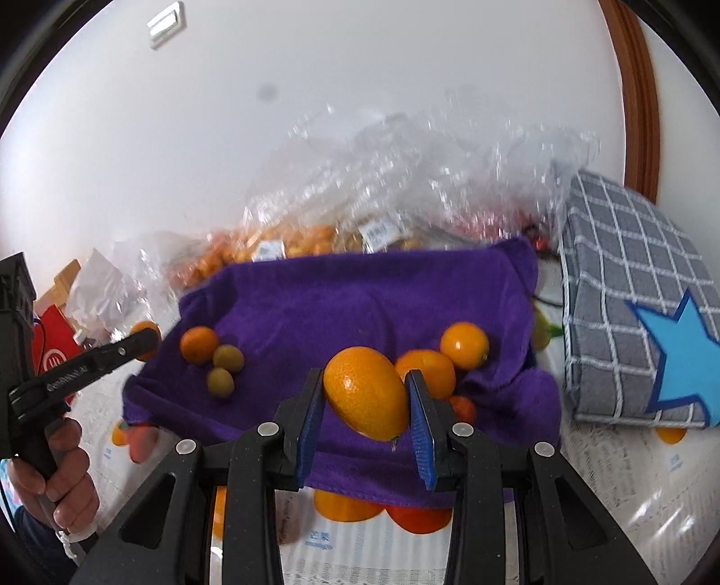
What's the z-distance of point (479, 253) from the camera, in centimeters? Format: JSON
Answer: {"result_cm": 24.3}
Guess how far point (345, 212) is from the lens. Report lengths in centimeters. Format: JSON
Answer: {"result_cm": 35.4}
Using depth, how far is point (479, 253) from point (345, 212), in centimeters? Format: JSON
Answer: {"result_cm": 19.0}
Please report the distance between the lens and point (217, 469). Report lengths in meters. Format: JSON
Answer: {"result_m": 0.063}
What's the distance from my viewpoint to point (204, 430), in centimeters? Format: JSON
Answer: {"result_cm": 15.0}
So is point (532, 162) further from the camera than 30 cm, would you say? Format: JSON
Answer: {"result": false}
